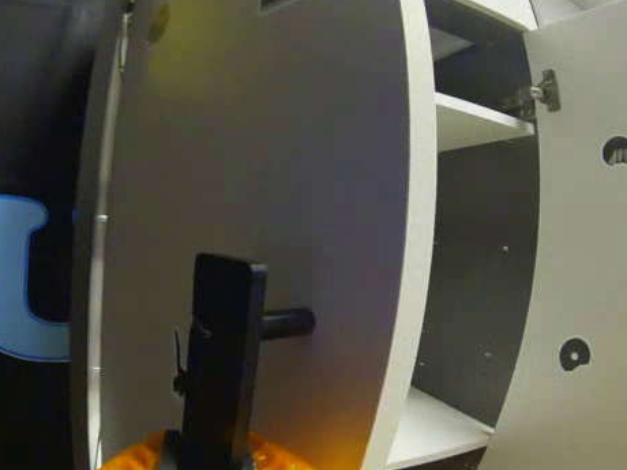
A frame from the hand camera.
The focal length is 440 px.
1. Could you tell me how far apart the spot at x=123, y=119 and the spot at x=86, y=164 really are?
4.6 cm.
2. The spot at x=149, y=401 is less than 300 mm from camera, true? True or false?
True.
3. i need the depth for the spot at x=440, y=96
45.9 cm.
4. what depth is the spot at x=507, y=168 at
55.9 cm.
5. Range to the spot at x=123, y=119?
27.5 cm.
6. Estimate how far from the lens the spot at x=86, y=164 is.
27.7 cm.
